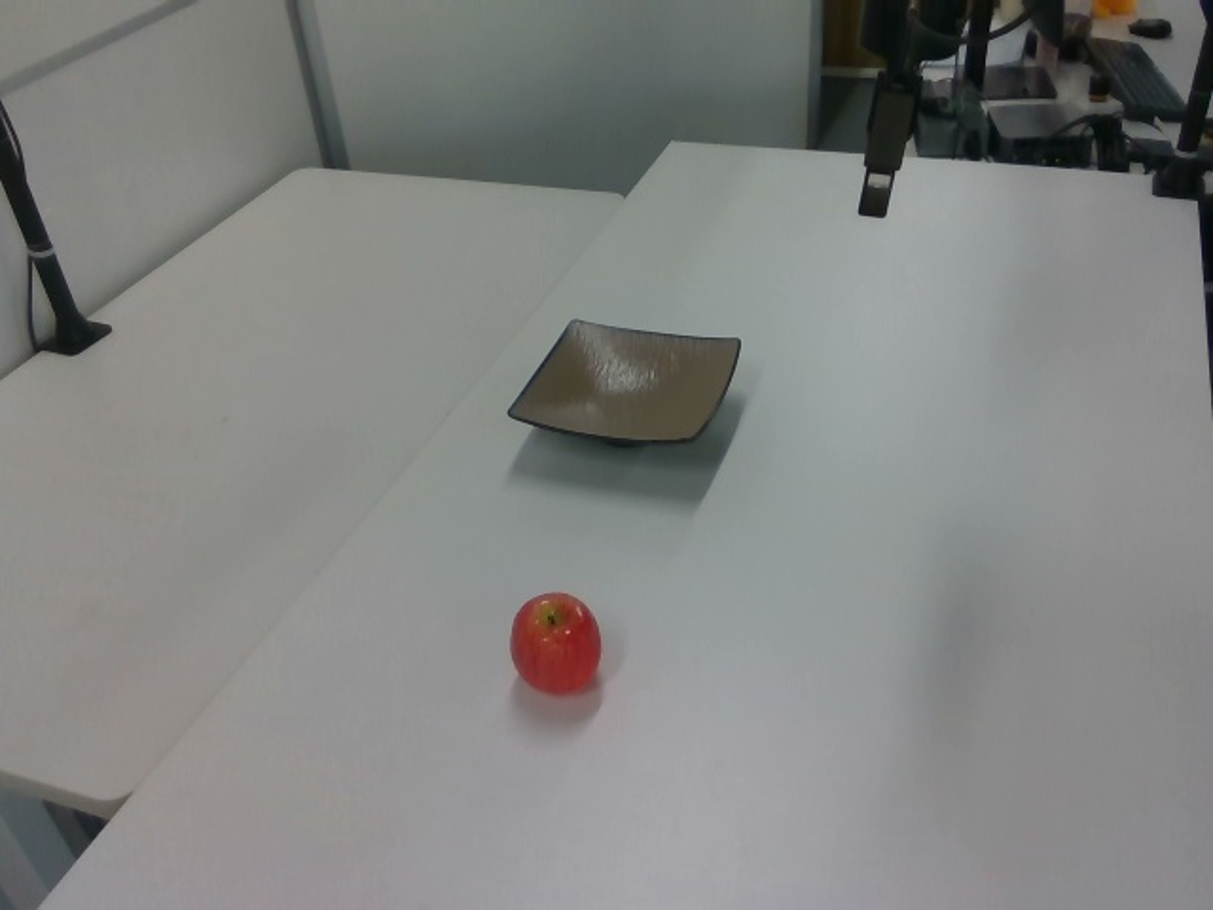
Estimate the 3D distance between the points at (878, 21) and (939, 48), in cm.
4.8
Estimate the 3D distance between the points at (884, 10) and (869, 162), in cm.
10.6
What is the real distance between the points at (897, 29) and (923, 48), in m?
0.024
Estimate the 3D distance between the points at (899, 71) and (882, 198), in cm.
9.2
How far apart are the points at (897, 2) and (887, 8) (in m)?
0.008
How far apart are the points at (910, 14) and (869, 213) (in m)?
0.146
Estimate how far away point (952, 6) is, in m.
0.822
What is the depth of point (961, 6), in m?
0.829
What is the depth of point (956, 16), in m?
0.830
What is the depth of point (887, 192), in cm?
88.2
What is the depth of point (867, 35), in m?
0.851
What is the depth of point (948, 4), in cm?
82.0
